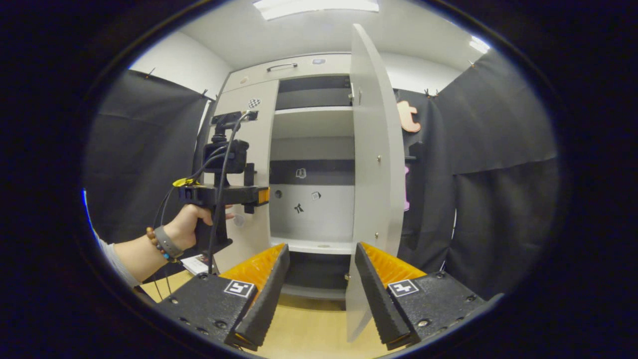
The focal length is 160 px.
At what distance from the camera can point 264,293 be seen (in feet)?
0.220

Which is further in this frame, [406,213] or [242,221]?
[406,213]

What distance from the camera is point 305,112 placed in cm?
42.1

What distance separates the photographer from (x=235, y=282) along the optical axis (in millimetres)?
65

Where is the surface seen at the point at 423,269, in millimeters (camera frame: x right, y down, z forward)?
(777, 730, 837)

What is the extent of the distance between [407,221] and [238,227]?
922 millimetres

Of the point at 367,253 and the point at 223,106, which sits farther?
the point at 223,106

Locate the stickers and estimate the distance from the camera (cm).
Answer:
(300, 173), 69.4 cm

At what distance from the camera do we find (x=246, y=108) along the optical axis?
418 millimetres

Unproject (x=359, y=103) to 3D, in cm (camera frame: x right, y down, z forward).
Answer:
(8.1, -18.5, 28.1)

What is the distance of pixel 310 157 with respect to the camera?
0.679 m

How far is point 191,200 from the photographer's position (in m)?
0.169

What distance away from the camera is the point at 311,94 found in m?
0.532

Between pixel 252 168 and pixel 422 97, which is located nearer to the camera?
pixel 252 168

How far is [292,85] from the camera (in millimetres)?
456

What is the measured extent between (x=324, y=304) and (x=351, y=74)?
3.079 feet

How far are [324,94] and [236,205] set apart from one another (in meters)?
0.542

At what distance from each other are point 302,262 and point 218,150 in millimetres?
563
